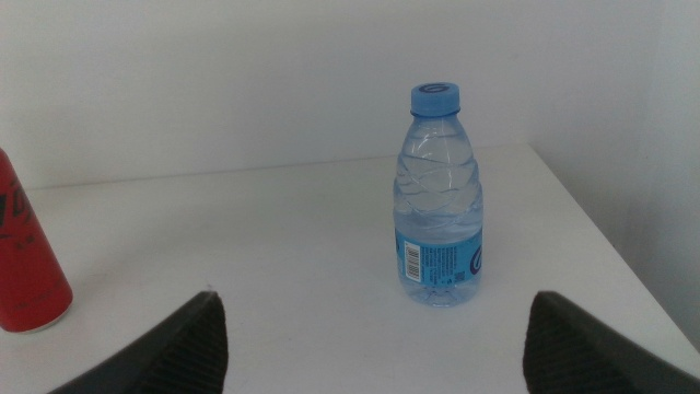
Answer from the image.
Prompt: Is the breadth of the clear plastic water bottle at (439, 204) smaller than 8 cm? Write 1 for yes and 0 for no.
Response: 1

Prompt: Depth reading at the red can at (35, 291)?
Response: 39.4 cm

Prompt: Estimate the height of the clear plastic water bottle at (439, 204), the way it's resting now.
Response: 16.7 cm

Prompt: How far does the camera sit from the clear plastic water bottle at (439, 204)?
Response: 34.1 cm

